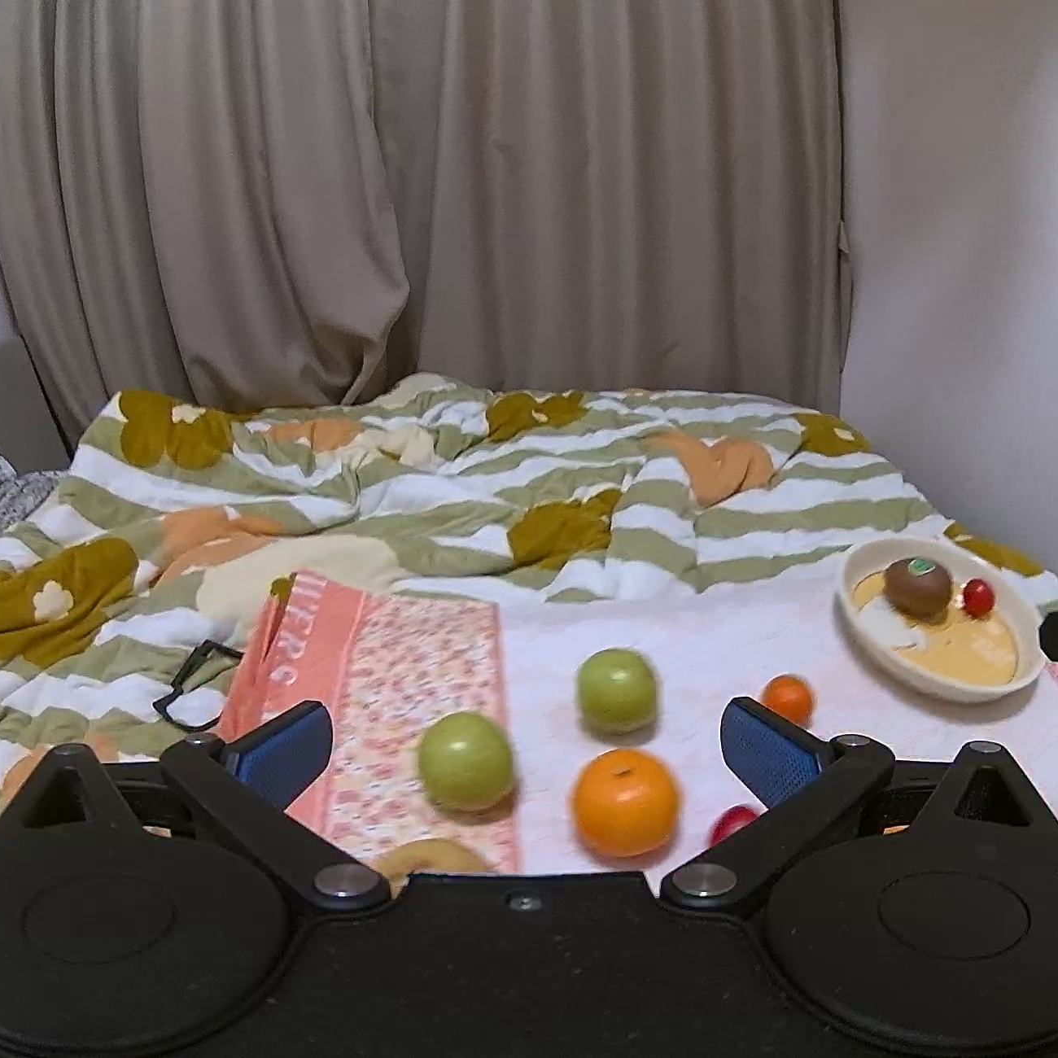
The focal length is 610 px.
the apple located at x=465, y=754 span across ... 51 mm.
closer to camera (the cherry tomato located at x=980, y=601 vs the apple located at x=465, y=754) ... The apple.
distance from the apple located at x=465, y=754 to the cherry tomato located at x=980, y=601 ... 438 mm.
